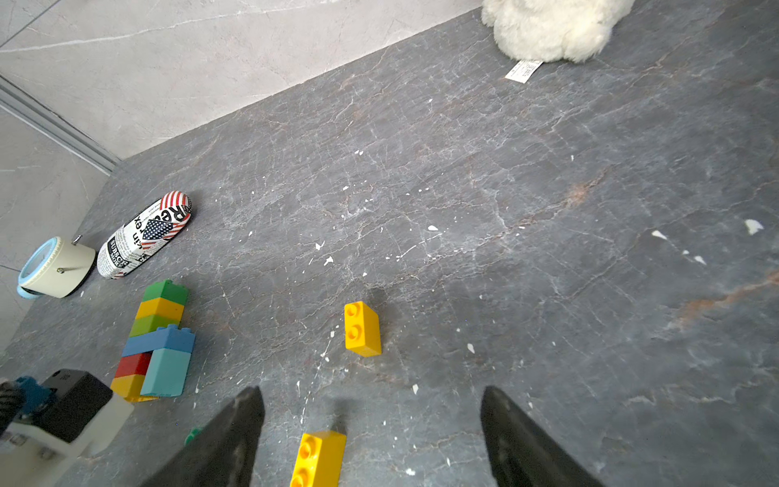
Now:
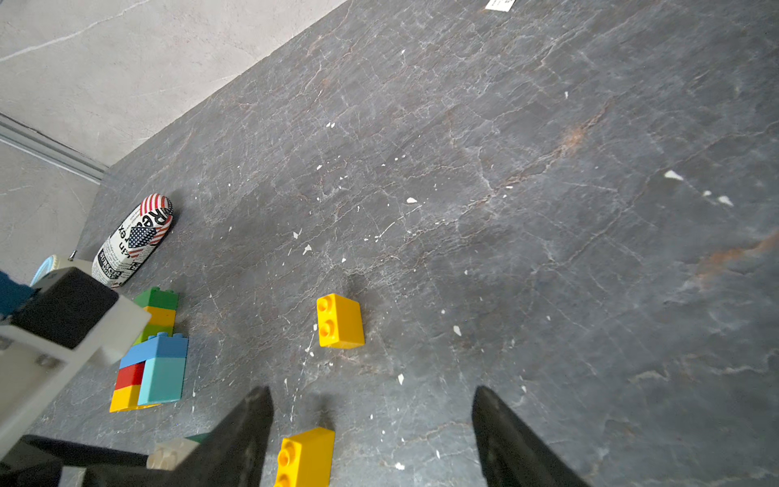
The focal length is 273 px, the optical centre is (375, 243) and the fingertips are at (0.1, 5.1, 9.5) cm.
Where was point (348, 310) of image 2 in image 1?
[371, 319]
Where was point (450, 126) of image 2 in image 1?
[470, 169]
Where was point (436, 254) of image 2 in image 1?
[454, 278]
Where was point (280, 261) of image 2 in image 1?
[300, 269]
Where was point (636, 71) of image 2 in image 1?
[629, 147]
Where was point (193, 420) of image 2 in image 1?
[194, 417]
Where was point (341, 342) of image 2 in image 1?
[365, 348]
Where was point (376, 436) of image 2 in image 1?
[388, 442]
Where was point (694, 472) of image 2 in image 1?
[677, 486]
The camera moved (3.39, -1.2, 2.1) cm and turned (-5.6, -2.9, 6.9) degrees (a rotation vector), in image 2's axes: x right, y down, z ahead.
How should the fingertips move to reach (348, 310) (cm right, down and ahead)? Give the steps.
In image 1: (371, 319)
Lens distortion: small
Corrected for the turn = (371, 319) rotated by (5.6, 2.9, -6.9) degrees = (392, 290)
Parallax in x = 392 − 348 = 44 px
Pixels from centre = 392 − 375 = 17 px
Depth = (focal length × move right − pixels from centre × move ahead) ÷ parallax = (273 × 3.39 − 17 × 2.1) ÷ 44 = (925.47 − 35.7) ÷ 44 = 889.77 ÷ 44 = 20.2 cm
Right of the camera ≈ -2.0 cm
Down from the camera ≈ 4.6 cm
Offset = (right, down, depth) − fingertips = (-2.0, 4.6, 20.2) − (0.1, 5.1, 9.5) = (-2.1, -0.5, 10.7) cm
Would the fingertips close on that exact spot? no
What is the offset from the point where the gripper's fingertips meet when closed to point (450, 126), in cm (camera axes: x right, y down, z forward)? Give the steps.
In image 1: (470, 169)
Lens distortion: small
Corrected for the turn = (470, 169) rotated by (5.6, 2.9, -6.9) degrees = (478, 125)
Parallax in x = 478 − 450 = 28 px
Pixels from centre = 478 − 375 = 103 px
Depth = (focal length × move right − pixels from centre × move ahead) ÷ parallax = (273 × 3.39 − 103 × 2.1) ÷ 28 = (925.47 − 216.3) ÷ 28 = 709.17 ÷ 28 = 25.3 cm
Right of the camera ≈ 7.0 cm
Down from the camera ≈ -10.2 cm
Offset = (right, down, depth) − fingertips = (7.0, -10.2, 25.3) − (0.1, 5.1, 9.5) = (6.9, -15.3, 15.8) cm
Would the fingertips close on that exact spot? no
